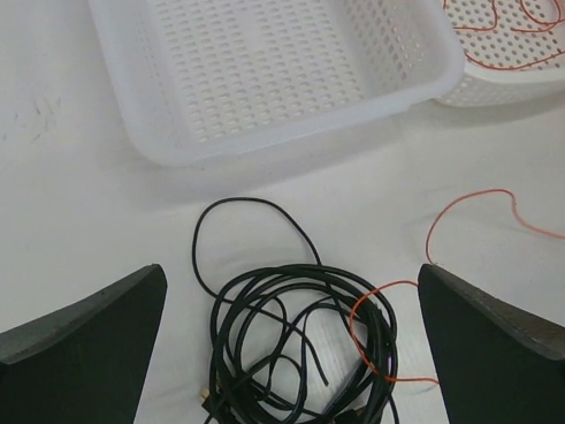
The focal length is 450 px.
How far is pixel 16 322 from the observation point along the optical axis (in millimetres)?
371

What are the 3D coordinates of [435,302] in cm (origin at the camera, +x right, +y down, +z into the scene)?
(4.5, 2.6, 13.0)

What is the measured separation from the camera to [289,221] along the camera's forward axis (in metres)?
0.410

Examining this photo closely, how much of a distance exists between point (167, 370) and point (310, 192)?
0.196 metres

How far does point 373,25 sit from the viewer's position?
438 mm

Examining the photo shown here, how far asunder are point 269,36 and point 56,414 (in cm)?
44.3

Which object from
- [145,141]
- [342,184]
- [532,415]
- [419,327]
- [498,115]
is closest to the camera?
[532,415]

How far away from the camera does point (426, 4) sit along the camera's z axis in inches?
14.67

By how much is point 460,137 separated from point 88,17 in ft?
1.310

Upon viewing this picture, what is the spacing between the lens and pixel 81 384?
0.093 metres

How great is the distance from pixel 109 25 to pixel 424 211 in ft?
1.010

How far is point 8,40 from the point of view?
18.02 inches

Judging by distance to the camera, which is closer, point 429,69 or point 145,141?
point 145,141

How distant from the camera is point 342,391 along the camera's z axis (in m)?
0.355

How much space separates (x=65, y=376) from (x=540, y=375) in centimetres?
8.7

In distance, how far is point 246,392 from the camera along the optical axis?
34.4 cm

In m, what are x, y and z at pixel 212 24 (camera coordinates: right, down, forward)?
(-0.072, -0.192, 0.469)

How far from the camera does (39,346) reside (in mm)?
82

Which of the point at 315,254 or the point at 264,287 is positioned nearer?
the point at 264,287

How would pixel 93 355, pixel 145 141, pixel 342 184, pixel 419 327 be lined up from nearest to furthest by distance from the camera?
pixel 93 355, pixel 145 141, pixel 419 327, pixel 342 184

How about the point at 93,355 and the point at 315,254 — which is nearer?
the point at 93,355

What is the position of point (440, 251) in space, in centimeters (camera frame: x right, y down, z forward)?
(14.4, 3.6, 40.8)

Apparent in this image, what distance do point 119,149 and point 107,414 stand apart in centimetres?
35.5
